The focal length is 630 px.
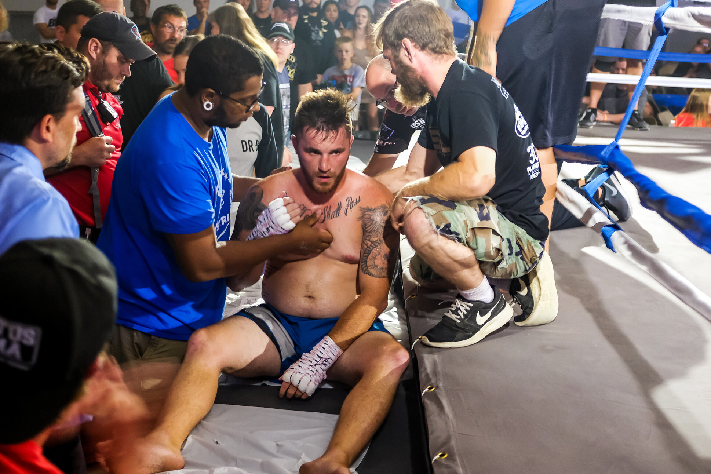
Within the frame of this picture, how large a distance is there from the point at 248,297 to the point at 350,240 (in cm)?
90

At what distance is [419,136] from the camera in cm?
281

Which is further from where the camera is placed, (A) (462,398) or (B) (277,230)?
(B) (277,230)

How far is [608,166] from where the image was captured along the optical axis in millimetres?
2542

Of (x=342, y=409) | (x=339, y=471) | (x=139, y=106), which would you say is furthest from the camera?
(x=139, y=106)

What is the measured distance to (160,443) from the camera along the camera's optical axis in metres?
1.83

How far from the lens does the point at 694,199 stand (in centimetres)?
327

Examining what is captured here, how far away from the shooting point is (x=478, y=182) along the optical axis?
209 centimetres

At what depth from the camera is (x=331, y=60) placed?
711 cm

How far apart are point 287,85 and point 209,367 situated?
3.24 metres

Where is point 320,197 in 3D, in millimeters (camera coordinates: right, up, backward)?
(-138, 156, -2487)

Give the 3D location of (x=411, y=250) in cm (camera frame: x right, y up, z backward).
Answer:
(31, -8, -346)

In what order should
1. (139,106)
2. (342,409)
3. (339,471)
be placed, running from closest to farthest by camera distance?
(339,471) → (342,409) → (139,106)

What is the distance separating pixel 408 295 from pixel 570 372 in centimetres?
96

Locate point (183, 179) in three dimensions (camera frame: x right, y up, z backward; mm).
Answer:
(-553, 183, -2012)

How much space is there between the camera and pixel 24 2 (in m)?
9.93

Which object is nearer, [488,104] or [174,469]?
[174,469]

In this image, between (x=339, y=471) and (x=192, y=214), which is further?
(x=192, y=214)

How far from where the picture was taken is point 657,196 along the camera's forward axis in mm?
2041

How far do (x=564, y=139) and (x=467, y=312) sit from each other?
1.02 meters

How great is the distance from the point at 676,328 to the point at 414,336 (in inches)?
37.8

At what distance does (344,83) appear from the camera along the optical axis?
6.93m

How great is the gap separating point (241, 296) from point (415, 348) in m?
1.19
